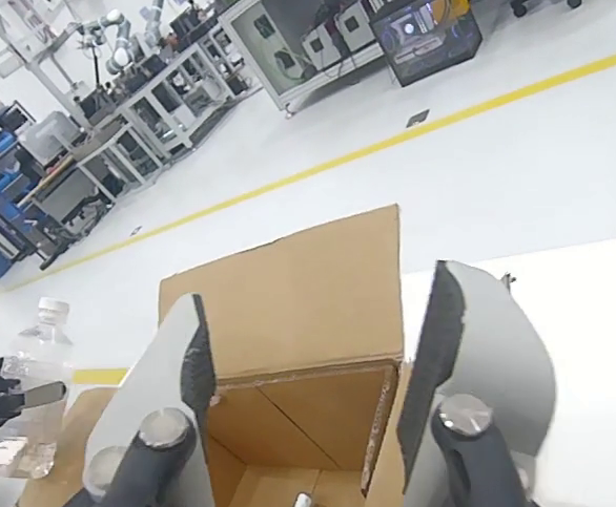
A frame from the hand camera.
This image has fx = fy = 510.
Prompt: does point (490, 35) sit closer to the lens than point (386, 72) does
Response: yes

Prompt: Is point (139, 43) less than 7 m out from the lens?
Response: yes

Prompt: If you measured straight from point (139, 43) to point (32, 240) with a ruler, what would you get, in metres? Leave out the unit.
Response: 2.35

Prompt: In this picture, how far from the camera is point (73, 161), in metres? Leave out the unit.
Response: 5.30

Prompt: Check which of point (32, 240) and point (501, 198) is farther from the camera.
Response: point (32, 240)

Prompt: What's the distance to point (187, 85) from the camera position, in metres? Leave out the unit.
Response: 5.40

Prompt: Estimate how far point (187, 85) lies from point (490, 35) in the physical scene. Measure in metres. Leave out the unit.
Response: 3.46

